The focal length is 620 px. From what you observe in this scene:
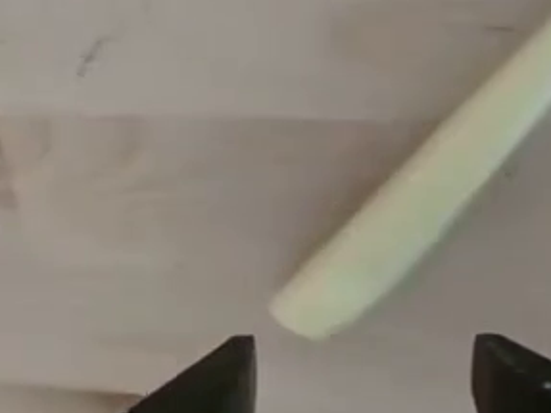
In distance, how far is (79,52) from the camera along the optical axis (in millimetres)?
157

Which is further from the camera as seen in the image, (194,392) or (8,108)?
(8,108)

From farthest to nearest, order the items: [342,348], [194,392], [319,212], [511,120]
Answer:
[342,348] → [319,212] → [511,120] → [194,392]

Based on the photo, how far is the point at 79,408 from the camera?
21.7 cm

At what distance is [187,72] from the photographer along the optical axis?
154 millimetres

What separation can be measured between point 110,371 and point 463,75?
14.4cm

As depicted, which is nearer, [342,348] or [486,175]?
[486,175]

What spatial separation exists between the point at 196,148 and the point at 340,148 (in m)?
0.04

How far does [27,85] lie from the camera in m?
0.16

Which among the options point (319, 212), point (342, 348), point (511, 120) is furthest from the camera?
point (342, 348)

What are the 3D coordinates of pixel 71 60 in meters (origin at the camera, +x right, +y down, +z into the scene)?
(-0.050, -0.036, 0.158)

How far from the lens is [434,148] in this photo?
0.14 m

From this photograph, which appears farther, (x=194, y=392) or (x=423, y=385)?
(x=423, y=385)

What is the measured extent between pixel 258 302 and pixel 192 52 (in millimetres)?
73

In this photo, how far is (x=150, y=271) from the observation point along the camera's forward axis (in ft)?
0.60

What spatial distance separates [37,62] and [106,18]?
23 mm

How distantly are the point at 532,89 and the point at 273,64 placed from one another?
0.195 feet

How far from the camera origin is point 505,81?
0.14 metres

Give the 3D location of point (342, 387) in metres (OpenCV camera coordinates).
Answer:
(0.022, 0.057, 0.193)

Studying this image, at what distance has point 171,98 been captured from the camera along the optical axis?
0.519 feet

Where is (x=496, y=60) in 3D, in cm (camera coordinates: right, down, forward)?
(5.0, -3.2, 14.0)

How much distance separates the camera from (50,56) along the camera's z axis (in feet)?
0.52
